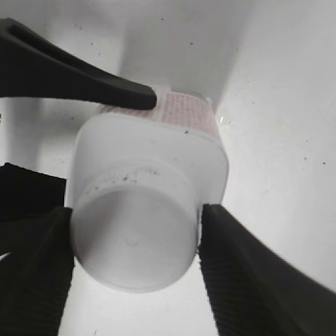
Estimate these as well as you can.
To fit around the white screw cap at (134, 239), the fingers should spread 37 mm.
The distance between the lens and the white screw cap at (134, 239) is 102 mm.
